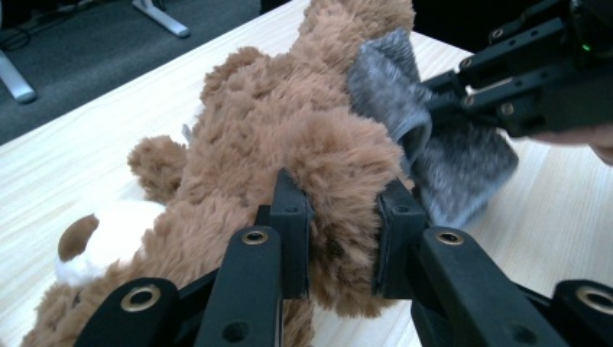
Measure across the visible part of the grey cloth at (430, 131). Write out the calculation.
True span ≈ 12.6 cm
Endpoints: (364, 43), (485, 204)
Span in the image = √((485 − 364)² + (204 − 43)²) = 201 px
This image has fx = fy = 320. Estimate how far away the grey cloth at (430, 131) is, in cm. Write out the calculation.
Depth = focal length × true span / span in the image = 320 × 12.6 / 201 = 20.1 cm
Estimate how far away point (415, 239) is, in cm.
8.0
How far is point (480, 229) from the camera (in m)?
0.257
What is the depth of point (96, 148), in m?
0.303
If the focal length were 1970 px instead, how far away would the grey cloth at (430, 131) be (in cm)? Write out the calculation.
Depth = focal length × true span / span in the image = 1970 × 12.6 / 201 = 123.5 cm
